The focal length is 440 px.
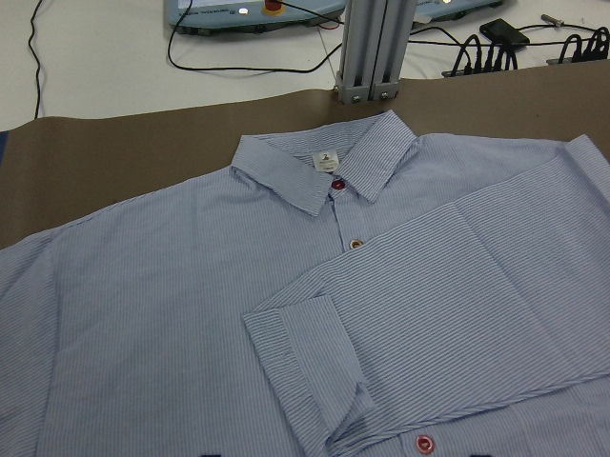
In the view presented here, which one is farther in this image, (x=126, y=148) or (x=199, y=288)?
(x=126, y=148)

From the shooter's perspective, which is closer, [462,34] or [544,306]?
[544,306]

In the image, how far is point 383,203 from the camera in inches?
16.90

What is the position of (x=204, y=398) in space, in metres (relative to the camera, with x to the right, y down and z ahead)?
(-0.076, 0.128, 0.329)

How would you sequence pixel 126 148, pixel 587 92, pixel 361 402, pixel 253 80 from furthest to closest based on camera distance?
pixel 253 80
pixel 587 92
pixel 126 148
pixel 361 402

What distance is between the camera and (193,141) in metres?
0.47

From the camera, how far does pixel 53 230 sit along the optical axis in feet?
1.32

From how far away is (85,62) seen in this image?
0.70 m

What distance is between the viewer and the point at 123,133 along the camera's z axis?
0.47 m

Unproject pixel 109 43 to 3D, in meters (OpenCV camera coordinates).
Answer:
(-0.325, -0.304, 0.726)

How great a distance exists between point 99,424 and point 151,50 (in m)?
0.59

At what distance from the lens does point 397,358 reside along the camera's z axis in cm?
34.8

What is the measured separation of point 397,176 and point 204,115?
0.727 feet

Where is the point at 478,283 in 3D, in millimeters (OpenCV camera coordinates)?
(151, 49, 384)

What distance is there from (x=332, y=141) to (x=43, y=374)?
13.16 inches

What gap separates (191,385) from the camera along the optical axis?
0.33 metres

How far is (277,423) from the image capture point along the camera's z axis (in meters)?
0.32

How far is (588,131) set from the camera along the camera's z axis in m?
0.49

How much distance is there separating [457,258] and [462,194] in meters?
0.07

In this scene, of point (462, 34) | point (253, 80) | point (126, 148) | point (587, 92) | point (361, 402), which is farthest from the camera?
point (462, 34)

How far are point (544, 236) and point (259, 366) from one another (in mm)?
286

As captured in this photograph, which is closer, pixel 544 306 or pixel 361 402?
pixel 361 402

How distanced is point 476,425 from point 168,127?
1.324 feet
